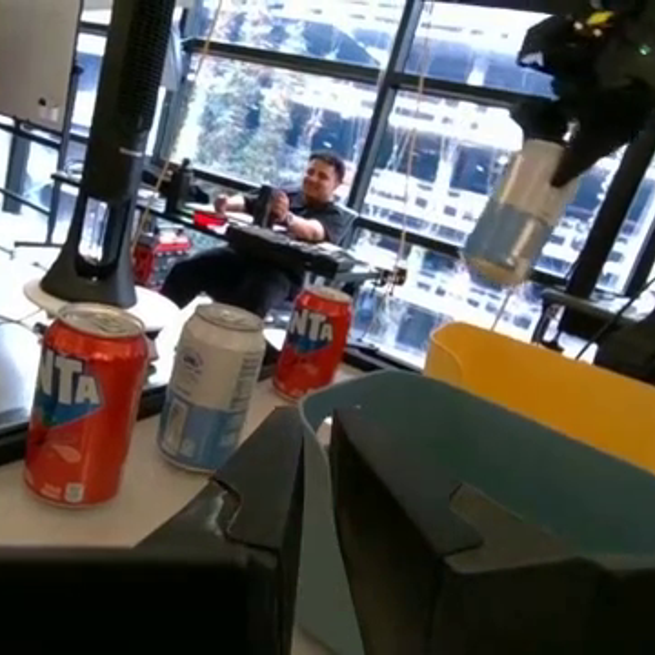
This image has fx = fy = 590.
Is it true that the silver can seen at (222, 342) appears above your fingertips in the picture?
yes
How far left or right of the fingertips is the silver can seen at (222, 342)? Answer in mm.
left by 32 mm
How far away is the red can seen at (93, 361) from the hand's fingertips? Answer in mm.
262 mm
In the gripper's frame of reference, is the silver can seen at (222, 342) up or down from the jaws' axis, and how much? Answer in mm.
down by 98 mm
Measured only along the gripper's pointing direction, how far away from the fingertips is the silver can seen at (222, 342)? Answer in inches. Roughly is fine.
12 in
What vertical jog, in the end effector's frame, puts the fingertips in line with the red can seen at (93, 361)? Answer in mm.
down by 80 mm
